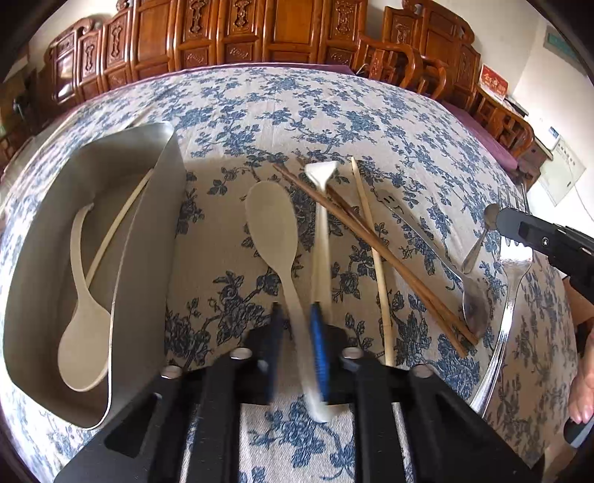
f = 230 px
1. Q: distance between the surface at (x=230, y=441) and the surface at (x=261, y=69) (m)?
0.565 metres
2. The surface at (x=303, y=305) vs the surface at (x=238, y=349), which is nearer the lens?
the surface at (x=238, y=349)
3. What is the Euclidean distance between the surface at (x=272, y=416) and the surface at (x=238, y=349) (m)?
0.057 metres
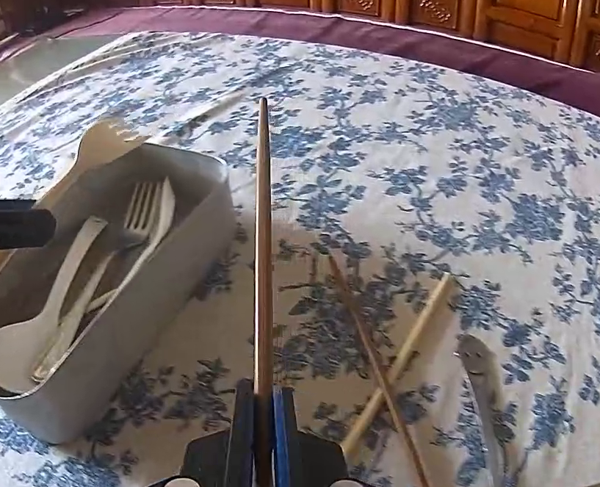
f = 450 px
4. Q: distance between the surface at (x=596, y=408) and the surface at (x=450, y=326) (m)?
0.109 metres
5. The surface at (x=322, y=275) vs the surface at (x=338, y=146), which is nearer the lens?
the surface at (x=322, y=275)
6. What is the Euclidean distance between the surface at (x=338, y=146) and the surface at (x=131, y=364) (m)?
0.268 metres
